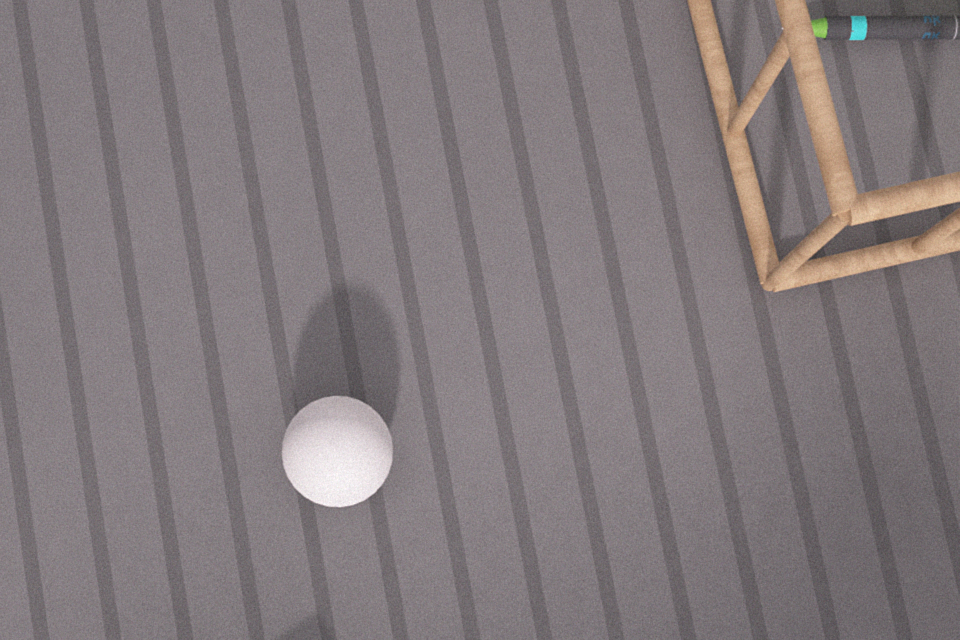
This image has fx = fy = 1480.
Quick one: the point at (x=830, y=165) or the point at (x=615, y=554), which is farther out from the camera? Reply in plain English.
The point at (x=615, y=554) is farther.
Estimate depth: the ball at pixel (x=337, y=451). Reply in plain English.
I'd estimate 45.3cm.
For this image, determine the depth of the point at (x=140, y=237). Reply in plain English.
49.9cm, roughly.
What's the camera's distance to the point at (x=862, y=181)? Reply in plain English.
I'd say 50.1cm.
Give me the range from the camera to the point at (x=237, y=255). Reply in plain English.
The point at (x=237, y=255) sits about 49.8cm away.
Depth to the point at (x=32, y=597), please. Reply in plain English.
That's 48.2cm.
